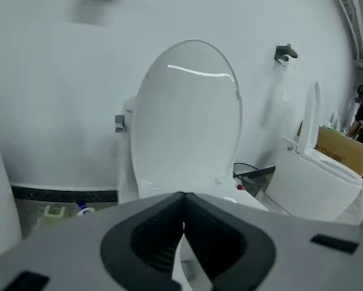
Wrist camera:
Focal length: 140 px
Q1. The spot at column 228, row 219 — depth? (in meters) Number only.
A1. 0.072

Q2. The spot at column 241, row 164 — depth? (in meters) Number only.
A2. 1.105

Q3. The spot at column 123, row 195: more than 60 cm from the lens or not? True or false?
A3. false

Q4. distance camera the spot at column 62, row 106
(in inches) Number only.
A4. 18.2

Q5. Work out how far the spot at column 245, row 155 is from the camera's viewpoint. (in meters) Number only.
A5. 1.081

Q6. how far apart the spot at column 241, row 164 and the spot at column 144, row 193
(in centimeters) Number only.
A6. 95.3

